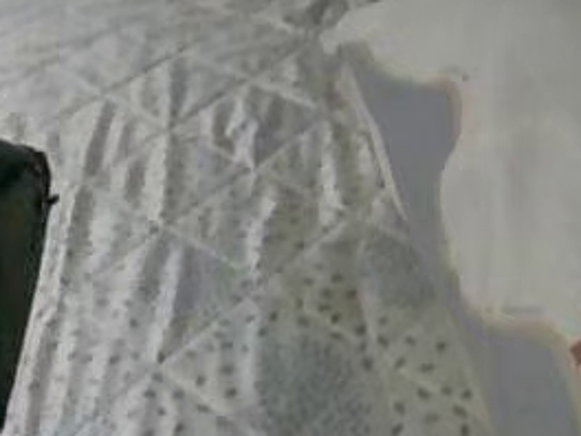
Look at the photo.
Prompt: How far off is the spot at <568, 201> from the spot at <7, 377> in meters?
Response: 0.396 meters.

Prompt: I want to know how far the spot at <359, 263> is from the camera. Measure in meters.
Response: 0.638 meters.

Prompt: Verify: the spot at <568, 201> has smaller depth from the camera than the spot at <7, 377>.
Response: No.

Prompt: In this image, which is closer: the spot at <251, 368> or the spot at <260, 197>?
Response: The spot at <251, 368>.

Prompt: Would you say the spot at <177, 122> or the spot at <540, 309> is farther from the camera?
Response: The spot at <177, 122>.

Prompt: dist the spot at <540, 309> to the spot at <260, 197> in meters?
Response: 0.309 meters.

